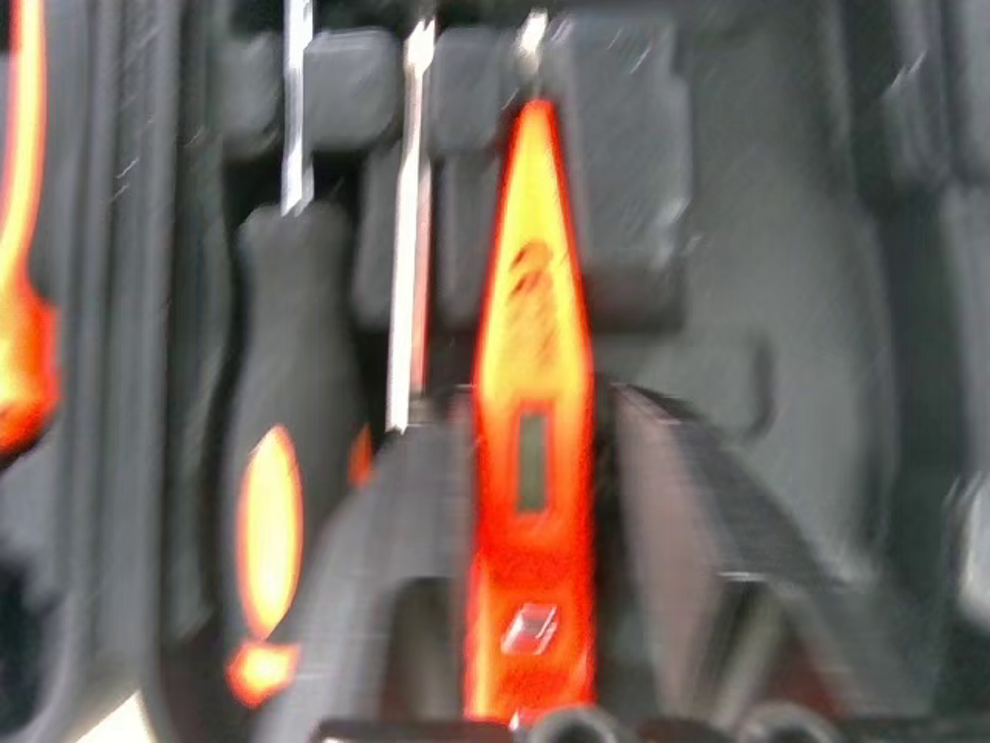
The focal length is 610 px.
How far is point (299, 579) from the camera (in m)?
0.096
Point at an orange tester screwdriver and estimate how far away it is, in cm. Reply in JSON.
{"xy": [531, 588], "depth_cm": 9.6}
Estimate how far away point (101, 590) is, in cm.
9.6
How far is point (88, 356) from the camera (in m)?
0.100
